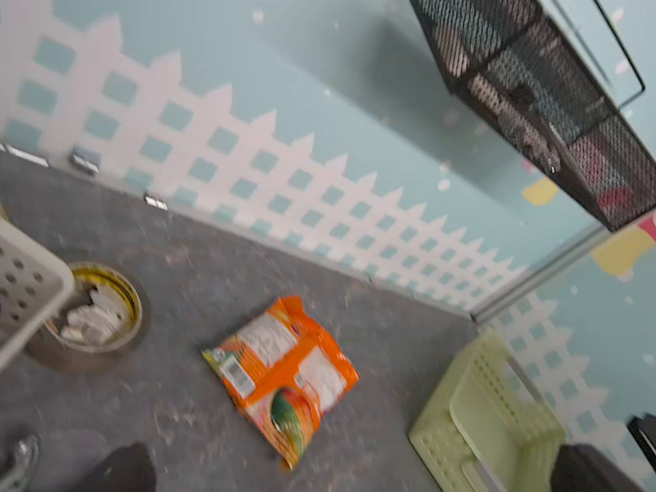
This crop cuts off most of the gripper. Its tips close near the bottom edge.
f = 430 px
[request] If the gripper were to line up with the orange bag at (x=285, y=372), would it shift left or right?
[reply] left
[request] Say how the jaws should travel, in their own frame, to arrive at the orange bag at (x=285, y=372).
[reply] left by 62 mm, down by 242 mm and forward by 280 mm
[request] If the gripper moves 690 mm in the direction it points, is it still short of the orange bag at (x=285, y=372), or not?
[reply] no
